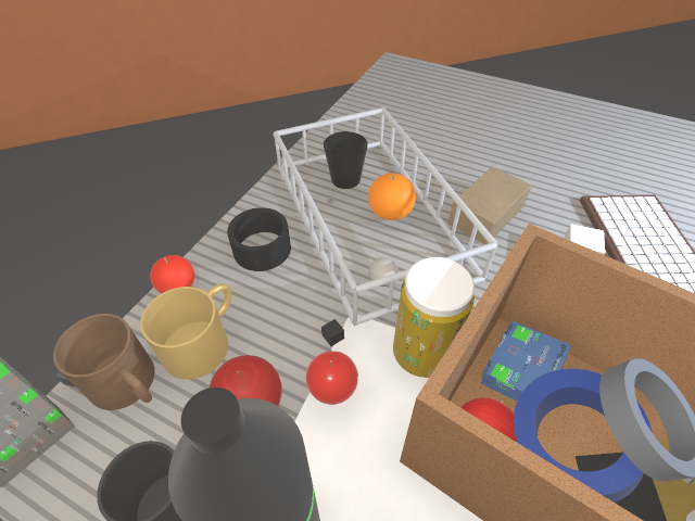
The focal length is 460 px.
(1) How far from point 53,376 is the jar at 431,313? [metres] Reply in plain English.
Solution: The distance from the jar at 431,313 to point 53,376 is 1.541 meters.
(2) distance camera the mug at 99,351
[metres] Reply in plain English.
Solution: The mug at 99,351 has a depth from the camera of 0.589 meters.
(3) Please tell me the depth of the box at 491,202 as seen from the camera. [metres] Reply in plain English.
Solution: The photo places the box at 491,202 at a depth of 0.734 meters.
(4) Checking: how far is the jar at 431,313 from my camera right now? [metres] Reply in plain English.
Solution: Seen from the camera, the jar at 431,313 lies at a depth of 0.481 meters.
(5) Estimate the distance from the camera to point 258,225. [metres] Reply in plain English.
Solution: From where the picture was taken, point 258,225 is about 0.748 meters away.
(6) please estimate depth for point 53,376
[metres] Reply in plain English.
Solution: Point 53,376 has a depth from the camera of 1.536 meters.
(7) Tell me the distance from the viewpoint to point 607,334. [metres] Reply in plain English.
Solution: The camera sees point 607,334 at a depth of 0.547 meters.
